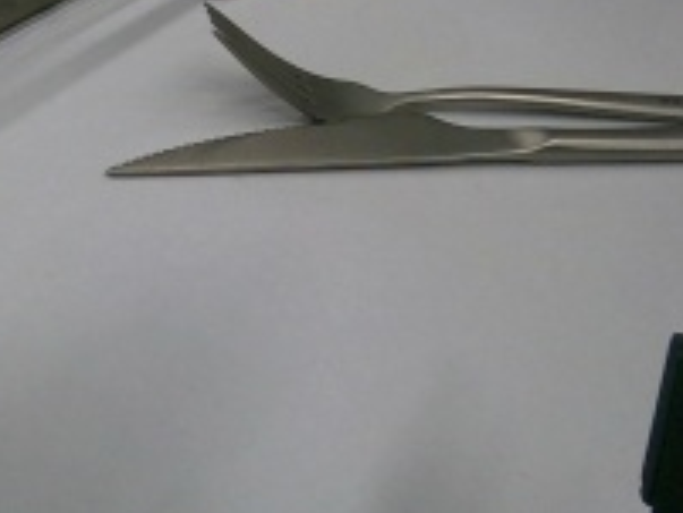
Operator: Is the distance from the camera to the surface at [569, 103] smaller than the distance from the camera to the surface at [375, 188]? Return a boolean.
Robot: false
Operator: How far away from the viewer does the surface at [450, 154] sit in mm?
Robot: 224 mm
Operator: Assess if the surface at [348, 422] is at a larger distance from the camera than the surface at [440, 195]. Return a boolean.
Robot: false
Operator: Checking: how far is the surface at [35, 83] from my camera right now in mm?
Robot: 211 mm
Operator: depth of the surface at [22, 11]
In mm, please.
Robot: 222 mm
